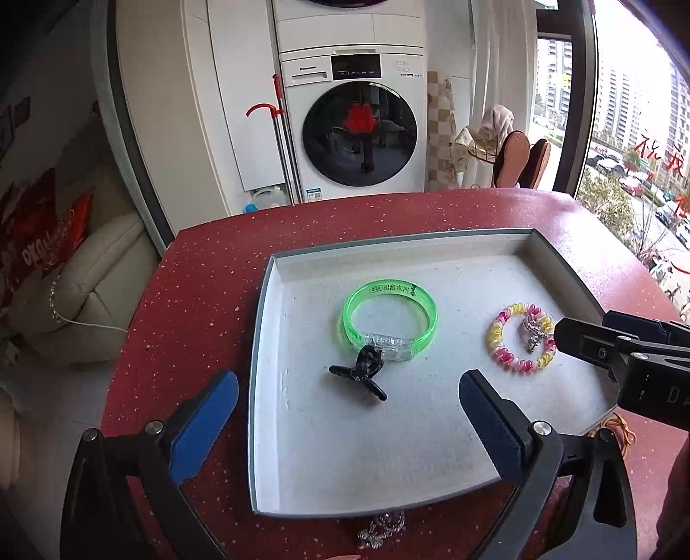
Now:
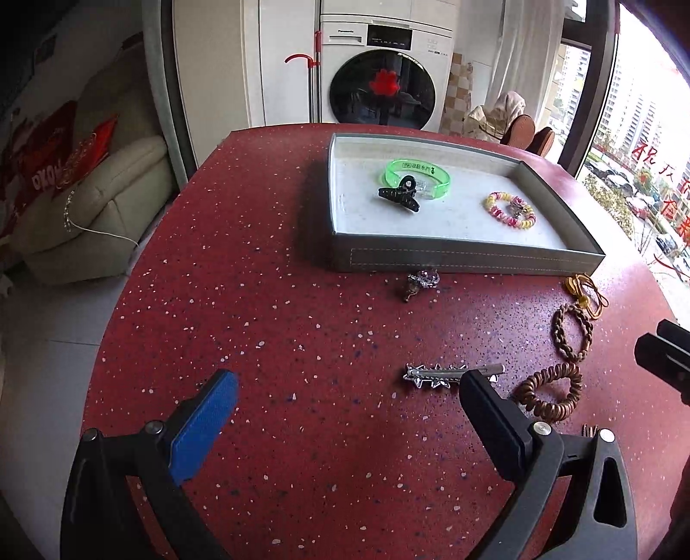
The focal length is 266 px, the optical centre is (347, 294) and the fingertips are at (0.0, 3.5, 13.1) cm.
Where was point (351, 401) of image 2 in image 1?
out of view
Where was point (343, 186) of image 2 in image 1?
[288, 348]
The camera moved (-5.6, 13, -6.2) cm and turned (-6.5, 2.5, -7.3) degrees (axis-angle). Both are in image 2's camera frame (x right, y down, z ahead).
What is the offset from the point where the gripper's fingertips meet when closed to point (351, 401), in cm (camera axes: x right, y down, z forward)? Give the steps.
Match in image 1: out of view, so can't triangulate
Depth ≈ 13.9 cm
Right of the camera ≈ 0.2 cm
Down from the camera ≈ 5.9 cm
Offset = (right, down, depth) − fingertips = (0.2, 5.9, 13.9) − (0.0, 3.5, 13.1) = (0.2, 2.4, 0.8) cm
If I closed now, would that point be between the fingertips? no
